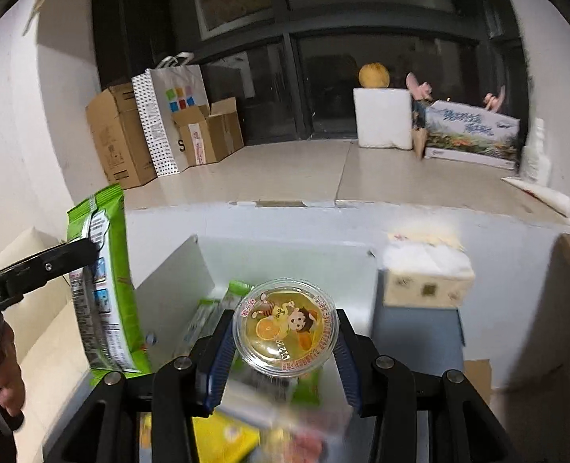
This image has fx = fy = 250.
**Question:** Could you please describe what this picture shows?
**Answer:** The picture shows black robotic grippers holding a round container with a cartoon design above a white bin of packets, with another gripper holding a green packet on the left and cardboard boxes and other items on a ledge behind.

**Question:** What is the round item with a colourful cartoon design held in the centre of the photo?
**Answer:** It appears to be a round container with a clear rim and a cartoon-printed lid.

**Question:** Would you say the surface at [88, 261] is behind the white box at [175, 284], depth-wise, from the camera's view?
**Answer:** No

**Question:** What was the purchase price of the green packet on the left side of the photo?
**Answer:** The purchase price of the green packet cannot be determined from the photo.

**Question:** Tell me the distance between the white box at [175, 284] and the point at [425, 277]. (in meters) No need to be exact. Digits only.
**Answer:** 0.37

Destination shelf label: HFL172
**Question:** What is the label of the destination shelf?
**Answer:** HFL172

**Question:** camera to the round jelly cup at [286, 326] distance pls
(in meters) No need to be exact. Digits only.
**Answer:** 0.10

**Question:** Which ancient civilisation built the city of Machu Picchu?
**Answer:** Machu Picchu was built by the Inca civilisation.

